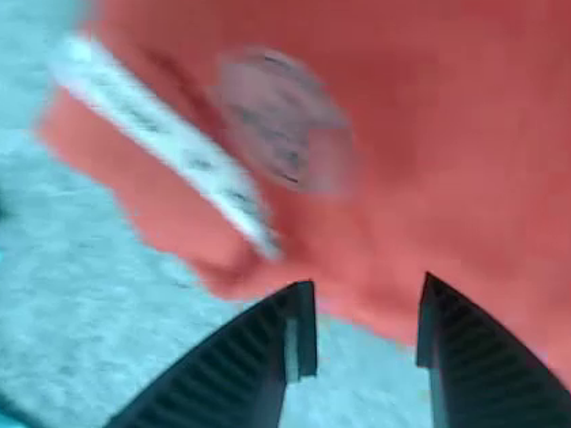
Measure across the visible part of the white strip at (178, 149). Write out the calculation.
Physical size ≈ 7.6 cm
Opposite edges: (60, 48), (268, 226)
Size in pixels = sqrt((268 - 60)^2 + (226 - 48)^2) = 274 px
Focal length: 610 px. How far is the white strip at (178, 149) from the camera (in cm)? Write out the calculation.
Depth = focal length * physical size / size in pixels = 610 * 7.6 / 274 = 16.9 cm
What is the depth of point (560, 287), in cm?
17.3
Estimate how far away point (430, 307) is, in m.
0.120
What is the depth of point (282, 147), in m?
0.170
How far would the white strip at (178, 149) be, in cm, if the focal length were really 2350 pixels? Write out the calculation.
Depth = focal length * physical size / size in pixels = 2350 * 7.6 / 274 = 65.2 cm
